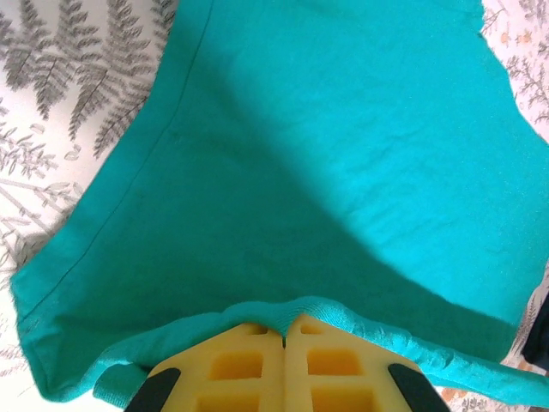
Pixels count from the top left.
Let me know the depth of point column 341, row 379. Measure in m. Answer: 0.060 m.
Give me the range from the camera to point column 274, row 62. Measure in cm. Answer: 19.5 cm.
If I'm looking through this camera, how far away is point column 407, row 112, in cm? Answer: 26.1 cm.
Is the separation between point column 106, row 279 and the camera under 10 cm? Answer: Nope.
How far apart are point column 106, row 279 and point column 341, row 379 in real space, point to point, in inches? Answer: 5.9 in.
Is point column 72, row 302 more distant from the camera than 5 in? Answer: Yep.
